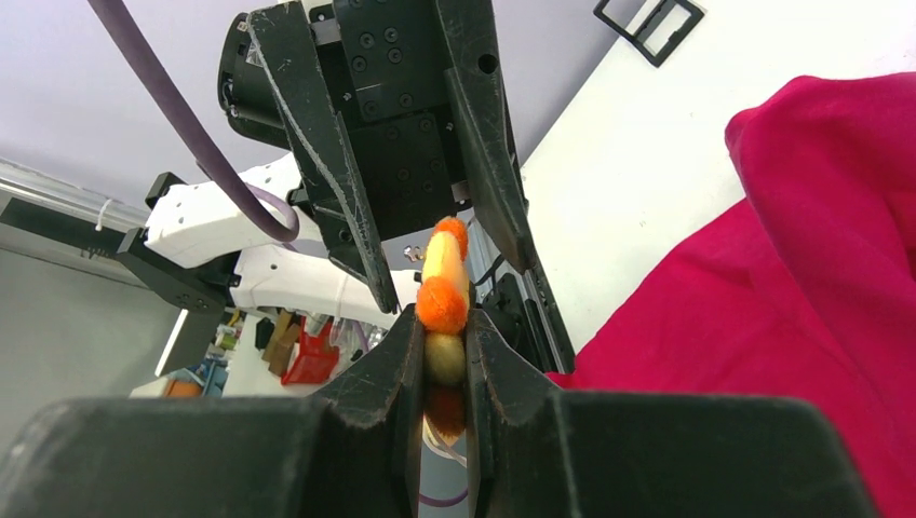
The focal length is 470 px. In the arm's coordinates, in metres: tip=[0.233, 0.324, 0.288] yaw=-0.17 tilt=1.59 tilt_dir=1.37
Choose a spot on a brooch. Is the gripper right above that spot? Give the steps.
Brooch: at (443, 303)
Going straight down, the gripper lands at: (445, 315)
Error right in the picture ≈ 0.024 m
Error up in the picture ≈ -0.016 m (measured parallel to the ground, though from here the point appears above the landing spot)
Picture right, in the arm's axes = (cos(yaw), sin(yaw)) = (cos(-0.17), sin(-0.17)) = (0.986, -0.169)
Picture up, in the arm's axes = (-sin(yaw), cos(yaw)) = (0.169, 0.986)
Move = error right · picture right + error up · picture up = 0.024 · (0.986, -0.169) + (-0.016) · (0.169, 0.986) = (0.021, -0.020) m
New position = tip + move = (0.233, 0.324) + (0.021, -0.020) = (0.254, 0.304) m
Length of the move = √(0.021² + (-0.020)²) = 0.029 m
Lined up (within 0.02 m)? 0.029 ≥ 0.02, so no
